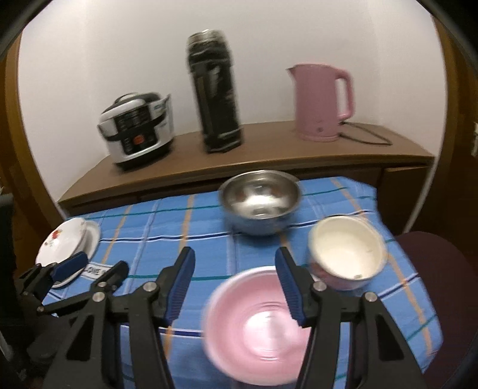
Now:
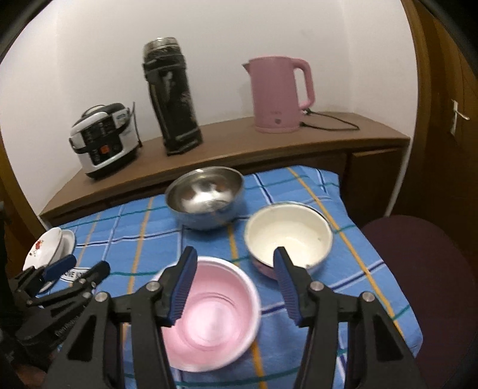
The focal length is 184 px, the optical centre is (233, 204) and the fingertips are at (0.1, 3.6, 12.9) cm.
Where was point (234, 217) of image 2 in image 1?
[287, 225]
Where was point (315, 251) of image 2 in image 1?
[366, 263]
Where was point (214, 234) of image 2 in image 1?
[266, 241]
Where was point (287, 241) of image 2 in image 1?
[340, 252]
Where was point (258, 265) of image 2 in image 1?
[324, 275]
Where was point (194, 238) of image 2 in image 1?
[248, 244]
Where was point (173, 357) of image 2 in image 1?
[232, 368]
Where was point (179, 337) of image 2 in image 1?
[240, 349]
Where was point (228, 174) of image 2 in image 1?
[283, 180]
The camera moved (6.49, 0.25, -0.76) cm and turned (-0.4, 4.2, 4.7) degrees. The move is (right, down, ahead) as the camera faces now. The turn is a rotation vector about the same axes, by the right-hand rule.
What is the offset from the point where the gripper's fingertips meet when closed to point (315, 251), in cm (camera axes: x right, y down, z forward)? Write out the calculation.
Match in image 1: (366, 263)
Lens distortion: too large to triangulate
Estimated depth ≈ 21.5 cm
Right of the camera ≈ 10.5 cm
Down from the camera ≈ 6.0 cm
Offset = (right, down, depth) − fingertips = (10.5, 6.0, 21.5) − (0.1, 3.6, 12.9) = (10.4, 2.4, 8.6) cm
Would the fingertips close on that exact spot? no
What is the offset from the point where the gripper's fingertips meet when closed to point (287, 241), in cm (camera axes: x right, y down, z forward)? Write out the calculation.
Match in image 1: (340, 252)
Lens distortion: too large to triangulate
Estimated depth ≈ 23.8 cm
Right of the camera ≈ 7.4 cm
Down from the camera ≈ 5.0 cm
Offset = (right, down, depth) − fingertips = (7.4, 5.0, 23.8) − (0.1, 3.6, 12.9) = (7.3, 1.4, 10.9) cm
Would the fingertips close on that exact spot? no
